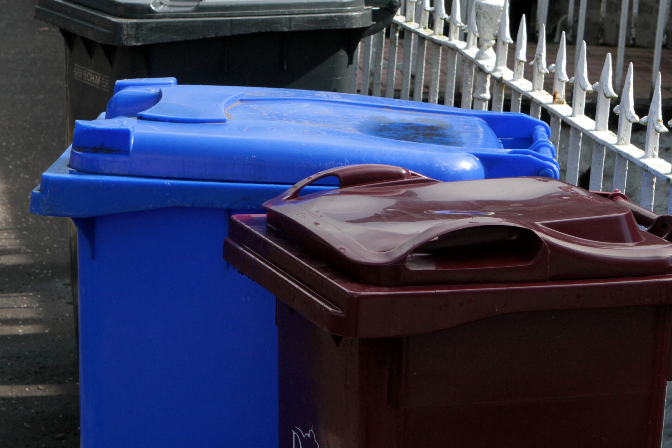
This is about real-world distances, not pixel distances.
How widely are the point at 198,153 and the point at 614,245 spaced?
0.98 m

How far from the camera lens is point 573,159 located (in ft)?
11.7

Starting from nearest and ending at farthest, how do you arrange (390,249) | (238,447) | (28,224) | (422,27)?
(390,249) < (238,447) < (422,27) < (28,224)

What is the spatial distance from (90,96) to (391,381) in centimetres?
224

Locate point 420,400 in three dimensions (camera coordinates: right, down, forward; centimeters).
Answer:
(14, 29, 196)

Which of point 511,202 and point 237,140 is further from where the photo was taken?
point 237,140

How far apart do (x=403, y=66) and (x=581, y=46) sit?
149 cm

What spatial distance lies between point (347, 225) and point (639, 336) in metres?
0.54

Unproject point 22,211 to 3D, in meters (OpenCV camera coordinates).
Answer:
(-1.66, -0.07, 6.25)

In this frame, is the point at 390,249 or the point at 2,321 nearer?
the point at 390,249

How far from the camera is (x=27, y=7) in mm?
12229

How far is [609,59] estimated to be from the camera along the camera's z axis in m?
3.37

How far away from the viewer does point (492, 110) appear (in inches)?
164

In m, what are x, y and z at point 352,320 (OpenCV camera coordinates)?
(0.03, 0.15, 1.88)

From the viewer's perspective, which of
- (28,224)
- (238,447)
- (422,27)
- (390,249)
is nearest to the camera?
(390,249)

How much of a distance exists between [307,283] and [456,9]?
2592 mm

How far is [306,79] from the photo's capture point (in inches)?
156

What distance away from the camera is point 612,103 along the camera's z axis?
5.67 m

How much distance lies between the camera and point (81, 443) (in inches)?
117

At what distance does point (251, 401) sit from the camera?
270 cm

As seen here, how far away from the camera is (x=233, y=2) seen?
3.77 metres

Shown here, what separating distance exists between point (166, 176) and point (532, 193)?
0.83 metres

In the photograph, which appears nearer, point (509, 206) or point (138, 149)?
point (509, 206)
